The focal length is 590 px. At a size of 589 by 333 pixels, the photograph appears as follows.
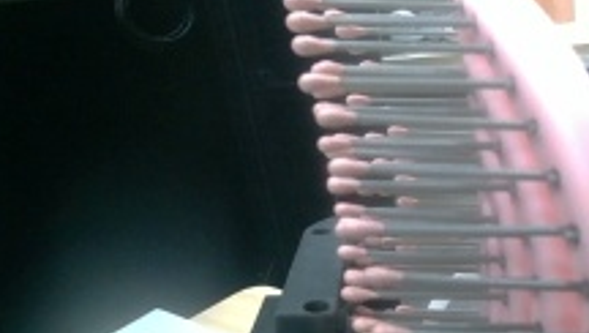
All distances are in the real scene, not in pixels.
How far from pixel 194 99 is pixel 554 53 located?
1.52 m

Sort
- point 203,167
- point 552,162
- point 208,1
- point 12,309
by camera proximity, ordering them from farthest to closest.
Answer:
point 203,167 > point 208,1 > point 12,309 > point 552,162

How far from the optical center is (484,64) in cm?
7.5

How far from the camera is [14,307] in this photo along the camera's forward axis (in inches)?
50.78

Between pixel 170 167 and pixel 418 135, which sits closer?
pixel 418 135

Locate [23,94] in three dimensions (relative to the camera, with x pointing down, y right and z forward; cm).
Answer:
(-13.8, -53.0, 129.1)

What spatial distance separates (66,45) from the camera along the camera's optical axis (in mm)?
1352

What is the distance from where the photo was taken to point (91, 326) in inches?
55.31

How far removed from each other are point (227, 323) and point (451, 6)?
454 millimetres

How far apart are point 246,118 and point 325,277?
4.493ft

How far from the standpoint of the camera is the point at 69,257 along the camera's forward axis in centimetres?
136.6

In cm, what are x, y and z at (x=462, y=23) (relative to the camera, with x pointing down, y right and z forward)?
(-1.9, 2.3, 7.9)

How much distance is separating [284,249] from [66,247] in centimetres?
50.1

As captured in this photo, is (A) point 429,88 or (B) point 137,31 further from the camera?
(B) point 137,31

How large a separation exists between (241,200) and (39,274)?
520 millimetres

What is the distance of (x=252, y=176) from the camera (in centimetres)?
149.3

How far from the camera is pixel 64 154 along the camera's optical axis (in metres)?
1.35

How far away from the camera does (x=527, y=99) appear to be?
65 mm

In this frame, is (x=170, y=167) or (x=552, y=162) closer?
(x=552, y=162)

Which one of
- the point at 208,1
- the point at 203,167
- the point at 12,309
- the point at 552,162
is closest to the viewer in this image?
the point at 552,162

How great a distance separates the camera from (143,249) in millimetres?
1482

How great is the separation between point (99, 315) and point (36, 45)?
596 millimetres

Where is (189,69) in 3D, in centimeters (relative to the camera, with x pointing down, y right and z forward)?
(-23.4, -24.9, 154.9)
